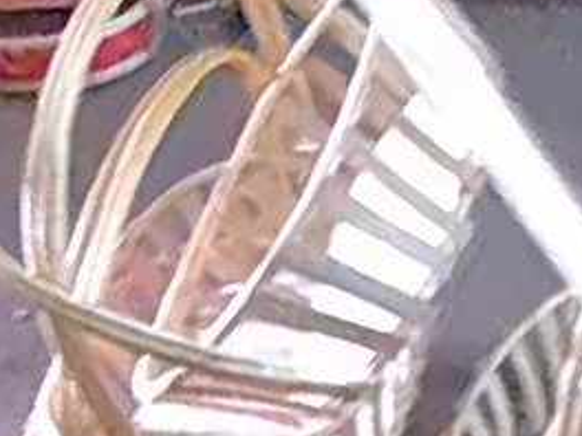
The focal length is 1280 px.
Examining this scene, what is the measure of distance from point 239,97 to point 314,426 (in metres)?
0.399

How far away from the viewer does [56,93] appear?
0.796m

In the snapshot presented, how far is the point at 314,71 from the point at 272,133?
6.5 centimetres

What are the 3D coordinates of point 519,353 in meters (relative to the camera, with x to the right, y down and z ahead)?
(0.192, 0.114, 1.082)

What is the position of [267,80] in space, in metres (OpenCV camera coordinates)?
(-0.020, -0.120, 1.117)

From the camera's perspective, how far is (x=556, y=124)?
196.4cm

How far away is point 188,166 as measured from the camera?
1.167 metres

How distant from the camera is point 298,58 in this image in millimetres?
1111

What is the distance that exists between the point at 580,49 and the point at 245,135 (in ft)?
3.193

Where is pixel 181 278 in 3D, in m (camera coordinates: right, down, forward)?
(-0.087, 0.048, 1.019)

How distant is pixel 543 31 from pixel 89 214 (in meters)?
1.246

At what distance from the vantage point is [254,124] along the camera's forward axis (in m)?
1.120

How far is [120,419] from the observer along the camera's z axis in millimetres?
833

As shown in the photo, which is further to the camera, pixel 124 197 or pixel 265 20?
pixel 265 20

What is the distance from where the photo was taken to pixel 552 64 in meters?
1.949

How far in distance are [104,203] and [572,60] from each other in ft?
4.101

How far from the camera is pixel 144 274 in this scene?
45.64 inches

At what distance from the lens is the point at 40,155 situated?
2.555 ft

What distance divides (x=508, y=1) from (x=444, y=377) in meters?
0.991
